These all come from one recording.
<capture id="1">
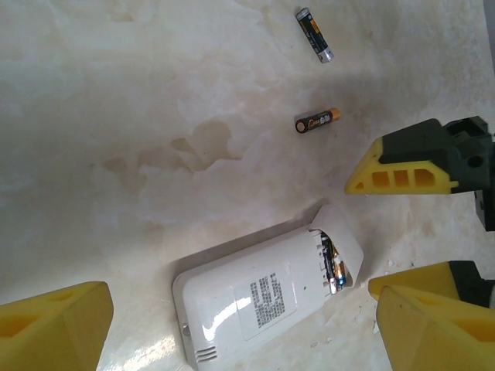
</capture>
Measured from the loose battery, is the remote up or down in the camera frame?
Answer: down
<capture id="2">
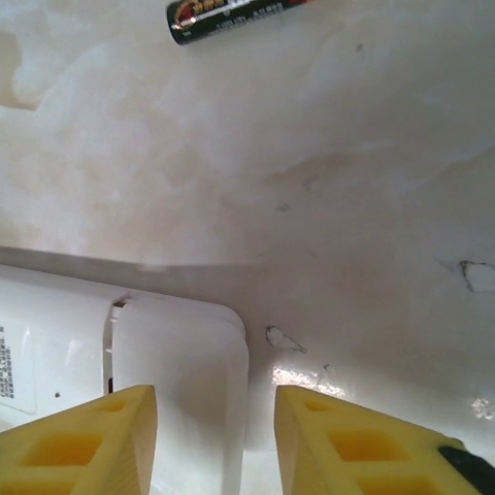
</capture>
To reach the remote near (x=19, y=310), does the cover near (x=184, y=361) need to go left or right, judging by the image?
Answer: left
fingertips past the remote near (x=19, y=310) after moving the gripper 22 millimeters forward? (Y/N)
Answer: N.
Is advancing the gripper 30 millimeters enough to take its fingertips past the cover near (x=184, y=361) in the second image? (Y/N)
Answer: Y.
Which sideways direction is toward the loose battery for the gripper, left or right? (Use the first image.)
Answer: right
